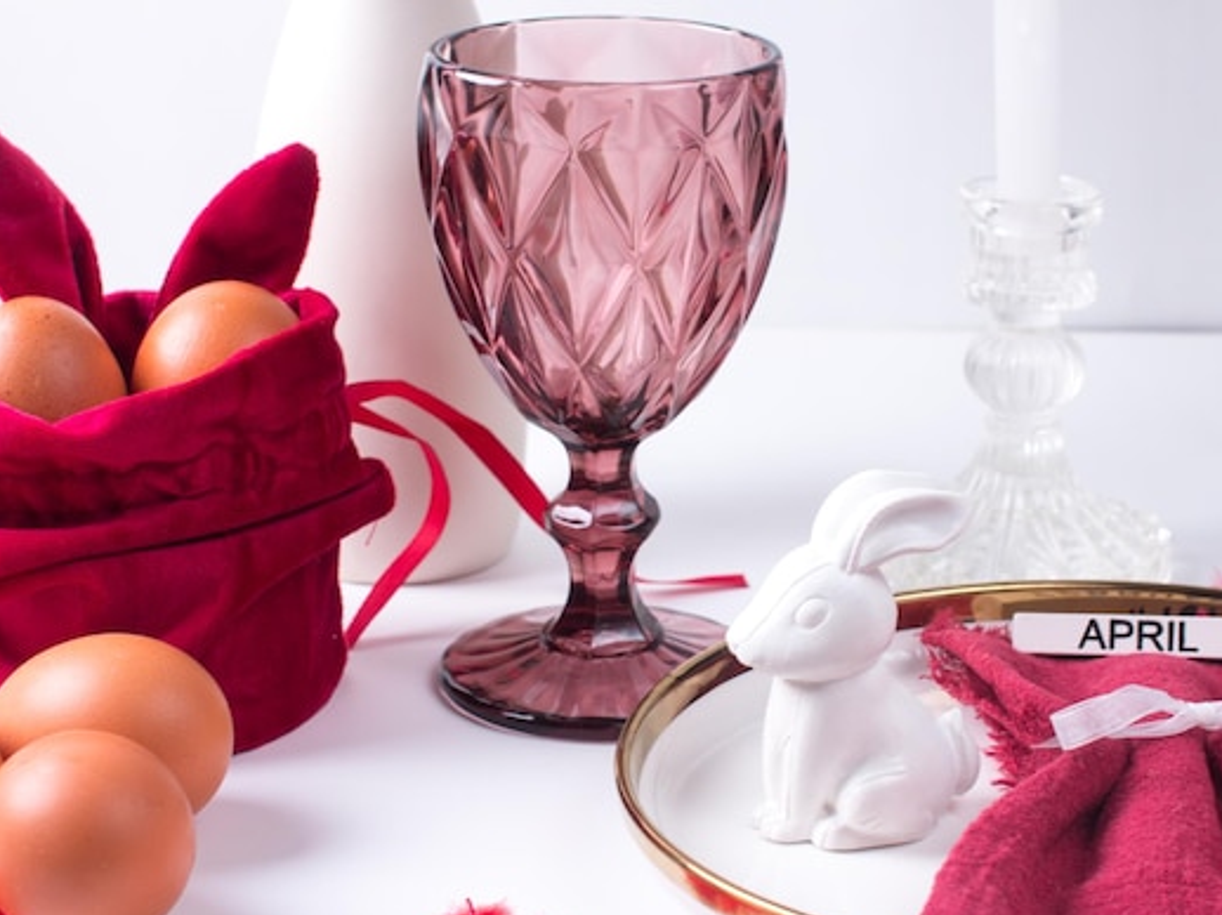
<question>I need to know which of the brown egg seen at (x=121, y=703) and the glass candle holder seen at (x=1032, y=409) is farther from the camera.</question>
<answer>the glass candle holder</answer>
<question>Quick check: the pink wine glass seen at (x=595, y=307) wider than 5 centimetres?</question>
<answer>yes</answer>
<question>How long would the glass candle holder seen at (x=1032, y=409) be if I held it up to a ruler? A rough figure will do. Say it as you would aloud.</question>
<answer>ten centimetres</answer>
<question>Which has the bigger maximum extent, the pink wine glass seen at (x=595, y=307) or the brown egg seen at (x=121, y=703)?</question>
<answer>the pink wine glass</answer>
